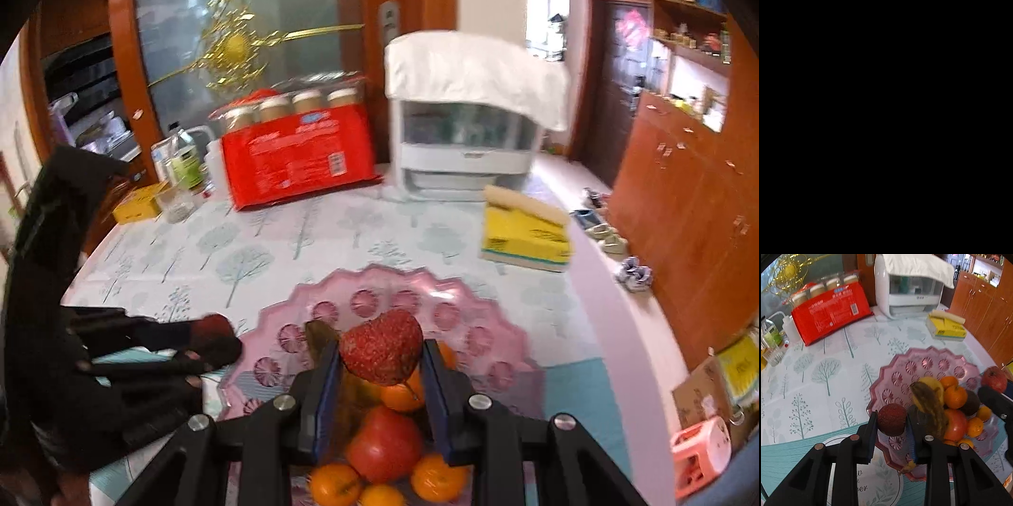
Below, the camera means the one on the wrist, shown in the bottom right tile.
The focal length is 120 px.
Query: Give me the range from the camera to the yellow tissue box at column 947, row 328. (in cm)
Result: 33.4
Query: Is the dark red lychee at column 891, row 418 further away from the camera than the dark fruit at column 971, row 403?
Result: No
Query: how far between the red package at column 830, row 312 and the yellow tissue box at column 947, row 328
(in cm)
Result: 39.4
